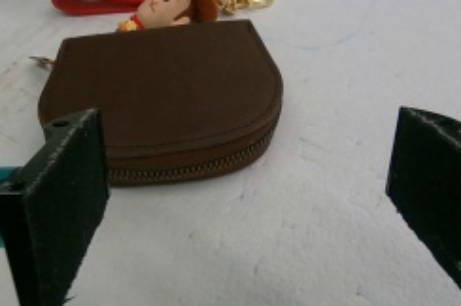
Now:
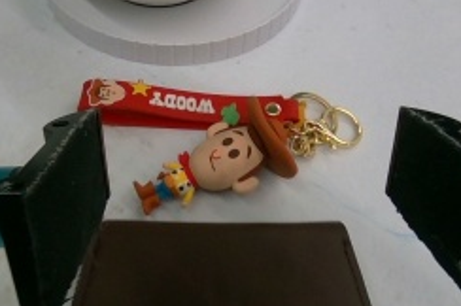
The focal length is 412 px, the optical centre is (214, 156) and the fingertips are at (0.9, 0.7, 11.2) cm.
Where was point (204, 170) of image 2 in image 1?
[147, 14]
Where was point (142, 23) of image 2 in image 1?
out of view
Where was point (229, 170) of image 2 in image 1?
[165, 10]
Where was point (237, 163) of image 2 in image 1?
[171, 4]
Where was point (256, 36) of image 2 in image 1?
out of view
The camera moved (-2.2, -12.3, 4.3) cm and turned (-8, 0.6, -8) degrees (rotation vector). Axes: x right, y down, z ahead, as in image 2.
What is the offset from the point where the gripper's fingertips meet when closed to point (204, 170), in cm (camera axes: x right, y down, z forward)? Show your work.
In image 1: (147, 14)
Lens distortion: small
With the camera's turn undone = (147, 14) rotated by (8, -0.6, 8) degrees = (164, -63)
Disparity in y = -63 − 170 = -233 px
Pixels from centre = -63 − 156 = -219 px
Depth = (focal length × move down − pixels from centre × move ahead) ÷ disparity = (412 × (-12.3) − (-219) × 4.3) ÷ (-233) = (-5067.6 − (-941.7)) ÷ (-233) = -4125.9 ÷ (-233) = 17.7 cm
Right of the camera = (x − centre x) × depth ÷ focal length = (204 − 214) × 17.7 ÷ 412 = -0.4 cm
Down from the camera = (y − centre y) × depth ÷ focal length = (170 − 156) × 17.7 ÷ 412 = 0.6 cm
Offset = (right, down, depth) − fingertips = (-0.4, 0.6, 17.7) − (0.9, 0.7, 11.2) = (-1.3, -0.1, 6.5) cm
Is that point where the fingertips would close? no
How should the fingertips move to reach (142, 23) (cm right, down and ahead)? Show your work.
In image 1: out of view, so can't triangulate
Estimated depth ≈ 22.7 cm
Right of the camera = (x − centre x) × depth ÷ focal length = (142 − 214) × 22.7 ÷ 412 = -4.0 cm
Down from the camera = (y − centre y) × depth ÷ focal length = (23 − 156) × 22.7 ÷ 412 = -7.3 cm
Offset = (right, down, depth) − fingertips = (-4.0, -7.3, 22.7) − (0.9, 0.7, 11.2) = (-4.9, -8.0, 11.5) cm
Is that point where the fingertips would close? no
